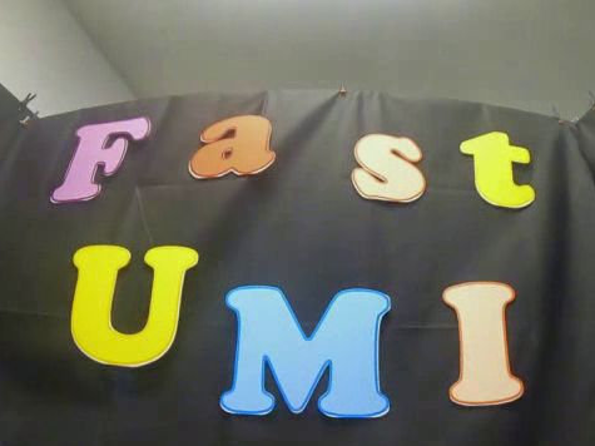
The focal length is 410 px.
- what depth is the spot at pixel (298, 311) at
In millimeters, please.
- Around 834 millimeters.
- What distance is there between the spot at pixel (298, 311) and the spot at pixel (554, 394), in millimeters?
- Roughly 608 millimeters.
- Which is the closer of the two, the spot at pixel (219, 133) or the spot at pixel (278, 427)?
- The spot at pixel (278, 427) is nearer the lens.
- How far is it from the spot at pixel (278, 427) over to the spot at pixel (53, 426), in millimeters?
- Looks like 556 millimeters.
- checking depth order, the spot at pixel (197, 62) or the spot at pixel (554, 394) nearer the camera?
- The nearer one is the spot at pixel (554, 394).
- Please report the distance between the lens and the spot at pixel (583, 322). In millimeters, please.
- Looks like 704 millimeters.
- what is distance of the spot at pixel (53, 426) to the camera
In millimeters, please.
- Approximately 705 millimeters.
